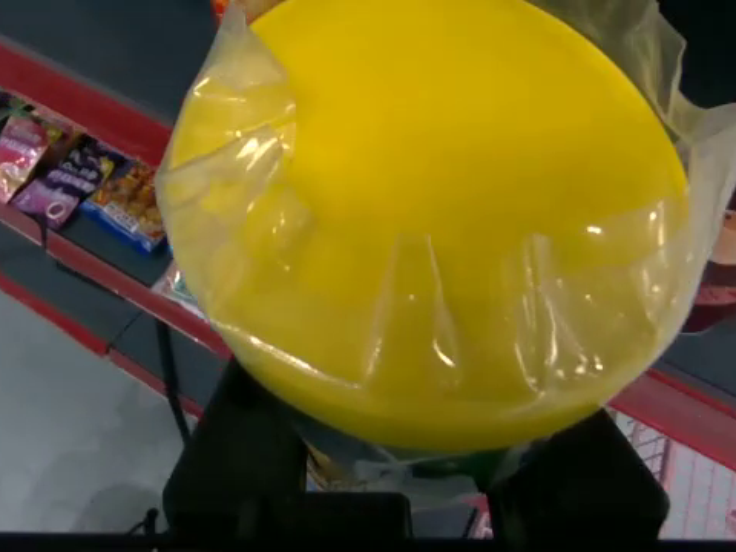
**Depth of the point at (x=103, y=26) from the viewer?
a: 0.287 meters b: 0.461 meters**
b

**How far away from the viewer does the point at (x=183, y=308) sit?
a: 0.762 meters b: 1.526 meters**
a

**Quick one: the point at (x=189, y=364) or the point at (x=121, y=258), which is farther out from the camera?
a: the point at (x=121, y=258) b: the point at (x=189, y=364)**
b

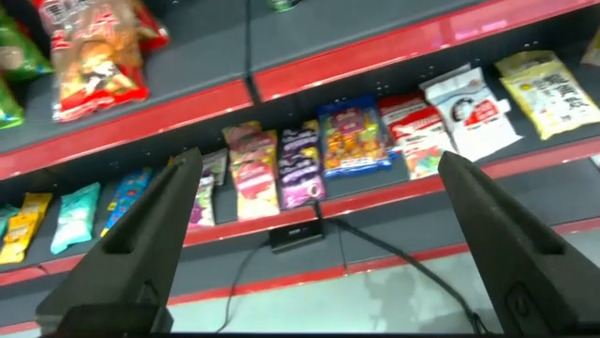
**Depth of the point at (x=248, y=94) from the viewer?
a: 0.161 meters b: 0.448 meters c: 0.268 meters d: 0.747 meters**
b

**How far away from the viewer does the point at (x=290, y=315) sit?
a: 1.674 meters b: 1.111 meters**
b

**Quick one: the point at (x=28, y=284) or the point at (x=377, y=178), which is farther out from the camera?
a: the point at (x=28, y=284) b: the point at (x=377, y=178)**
a

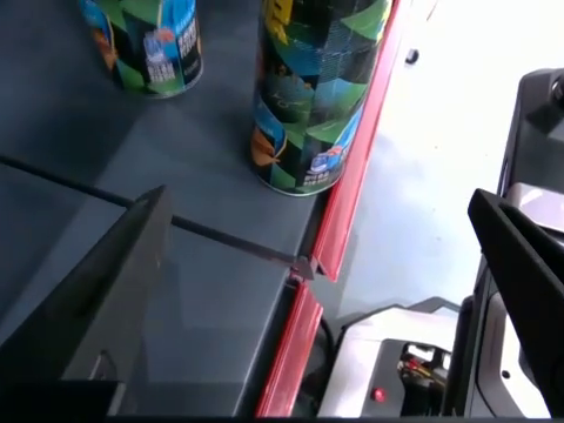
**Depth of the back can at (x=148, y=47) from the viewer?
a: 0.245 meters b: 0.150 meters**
a

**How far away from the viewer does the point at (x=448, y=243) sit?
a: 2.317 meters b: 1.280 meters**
b

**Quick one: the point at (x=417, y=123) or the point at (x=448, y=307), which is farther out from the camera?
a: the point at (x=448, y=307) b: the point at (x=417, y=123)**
b

